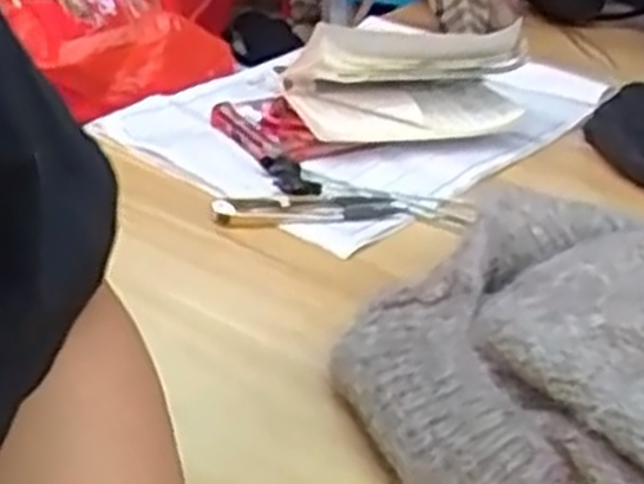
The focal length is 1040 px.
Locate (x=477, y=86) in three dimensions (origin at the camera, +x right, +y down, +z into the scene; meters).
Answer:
(0.099, -0.101, 0.680)

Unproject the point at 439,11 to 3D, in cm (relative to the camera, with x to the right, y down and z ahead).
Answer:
(9.0, -17.8, 80.4)

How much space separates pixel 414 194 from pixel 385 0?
0.339m

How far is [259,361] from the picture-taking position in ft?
1.497

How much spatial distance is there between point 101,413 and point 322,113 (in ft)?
1.227

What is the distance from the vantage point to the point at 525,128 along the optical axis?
2.274ft

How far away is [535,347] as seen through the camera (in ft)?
1.243

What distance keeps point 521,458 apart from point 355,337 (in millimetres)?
86

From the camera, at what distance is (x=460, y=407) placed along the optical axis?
38.1 cm

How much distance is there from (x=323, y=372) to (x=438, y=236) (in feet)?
0.465

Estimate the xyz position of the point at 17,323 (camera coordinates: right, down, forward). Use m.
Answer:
(-0.080, 0.022, 0.267)

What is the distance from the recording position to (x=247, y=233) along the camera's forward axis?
542 mm

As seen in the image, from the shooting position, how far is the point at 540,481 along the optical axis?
368mm

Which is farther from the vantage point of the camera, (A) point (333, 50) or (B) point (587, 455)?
(A) point (333, 50)

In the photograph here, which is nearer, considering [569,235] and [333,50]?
[569,235]

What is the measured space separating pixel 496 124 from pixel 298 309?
22.0cm

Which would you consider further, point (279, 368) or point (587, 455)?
point (279, 368)

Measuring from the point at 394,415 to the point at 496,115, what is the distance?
0.306 meters

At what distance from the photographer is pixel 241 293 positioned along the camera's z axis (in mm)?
503

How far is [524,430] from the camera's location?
371 millimetres

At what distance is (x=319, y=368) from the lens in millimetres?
450

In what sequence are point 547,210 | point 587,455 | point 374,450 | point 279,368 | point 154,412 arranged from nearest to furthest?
point 154,412 < point 587,455 < point 374,450 < point 279,368 < point 547,210

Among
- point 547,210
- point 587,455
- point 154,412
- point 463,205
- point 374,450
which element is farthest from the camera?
point 463,205
